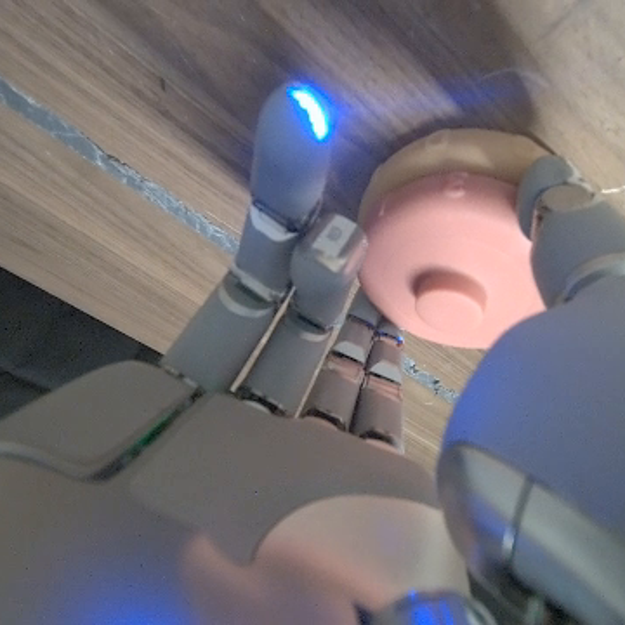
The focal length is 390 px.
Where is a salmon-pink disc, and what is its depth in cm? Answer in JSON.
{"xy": [448, 280], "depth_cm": 13.4}
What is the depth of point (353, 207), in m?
0.177
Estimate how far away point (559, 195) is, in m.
0.093
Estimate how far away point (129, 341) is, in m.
0.422
